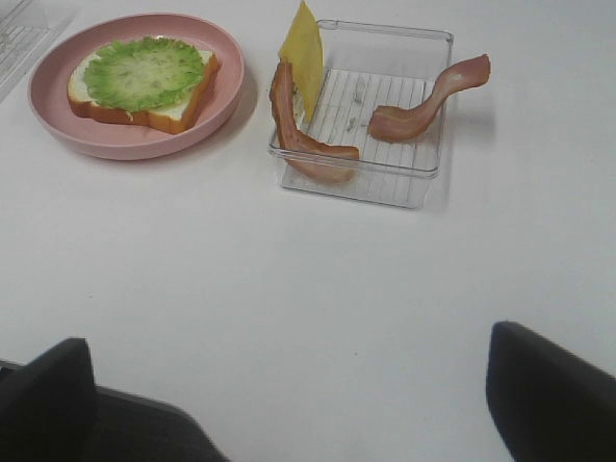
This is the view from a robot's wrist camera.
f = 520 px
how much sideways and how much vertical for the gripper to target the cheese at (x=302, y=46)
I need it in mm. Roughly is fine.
Lining the jaws up with the cheese at (x=302, y=46) requires a translation of 24 millimetres to the right and 60 millimetres up.

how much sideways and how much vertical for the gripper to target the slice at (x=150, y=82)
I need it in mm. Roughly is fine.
Lining the jaws up with the slice at (x=150, y=82) requires a translation of 113 millimetres to the left and 28 millimetres up.

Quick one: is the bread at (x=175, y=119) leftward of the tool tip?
yes

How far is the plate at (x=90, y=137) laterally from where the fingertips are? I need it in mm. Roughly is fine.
Measured sideways from the fingers, the position of the plate is 168 millimetres to the left.

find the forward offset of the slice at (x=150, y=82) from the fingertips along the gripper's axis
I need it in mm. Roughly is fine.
Only counting the approach direction, the slice at (x=150, y=82) is forward of the fingertip plane by 396 millimetres.

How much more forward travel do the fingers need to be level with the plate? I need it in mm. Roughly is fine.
Moving straight along its axis, the tool tip reaches the level of the plate after 378 millimetres.

